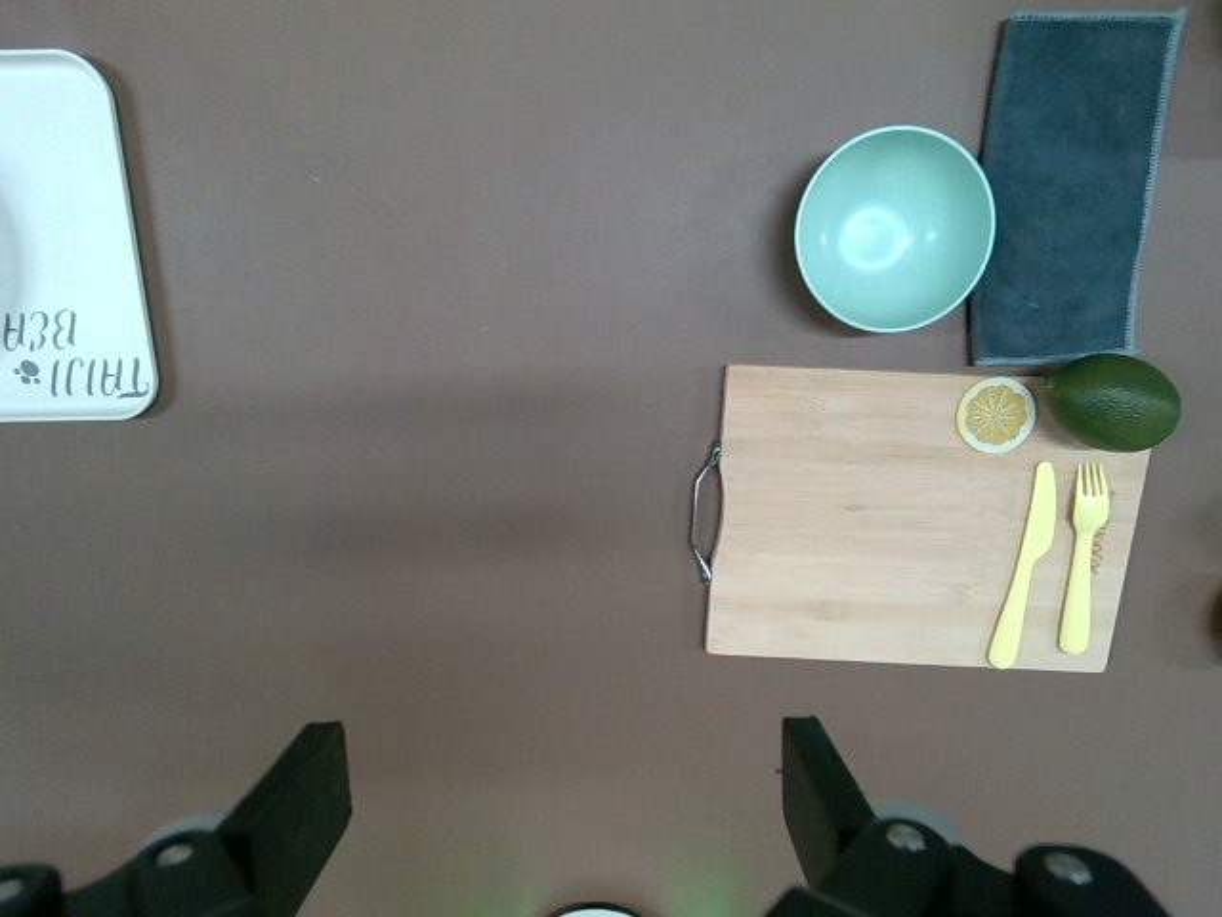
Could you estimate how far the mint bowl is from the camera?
0.531 m
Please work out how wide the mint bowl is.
0.132 m
